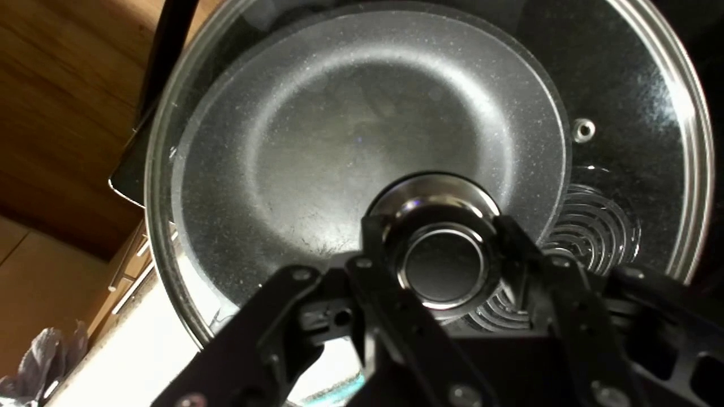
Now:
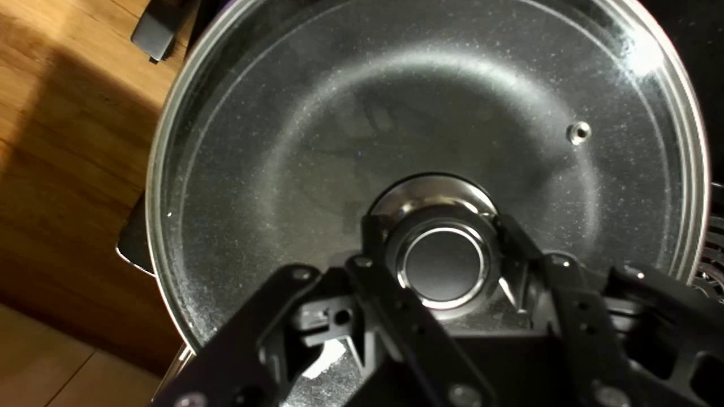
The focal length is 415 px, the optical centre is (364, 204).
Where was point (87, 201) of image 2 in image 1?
[8, 75]
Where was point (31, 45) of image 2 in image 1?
out of view
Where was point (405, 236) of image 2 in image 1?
moved
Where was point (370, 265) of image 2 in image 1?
on the gripper
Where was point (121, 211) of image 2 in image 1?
[50, 91]
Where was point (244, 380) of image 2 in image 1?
on the gripper
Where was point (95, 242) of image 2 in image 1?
[22, 121]
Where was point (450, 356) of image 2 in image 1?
on the gripper
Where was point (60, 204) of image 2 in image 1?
out of view
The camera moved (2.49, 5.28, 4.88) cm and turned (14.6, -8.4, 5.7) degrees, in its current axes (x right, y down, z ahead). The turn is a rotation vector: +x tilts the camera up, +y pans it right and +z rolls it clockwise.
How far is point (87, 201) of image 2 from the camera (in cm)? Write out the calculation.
Same point in image 1: (8, 75)
Lens distortion: small
Corrected for the turn = (8, 75) rotated by (-14.6, 8.4, -5.7) degrees = (107, 220)
Shift in x = 107 - 87 = 20 px
Pixels from centre = 107 - 364 = -257 px
Depth = (focal length × move right - pixels from centre × move ahead) / shift = (415 × 2.49 - (-257) × 4.88) / 20 = (1033.35 - (-1254.16)) / 20 = 2287.51 / 20 = 114.4 cm
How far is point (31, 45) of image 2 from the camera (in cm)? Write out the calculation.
Same point in image 1: out of view, so can't triangulate
Depth by eye ≈ 102.3 cm
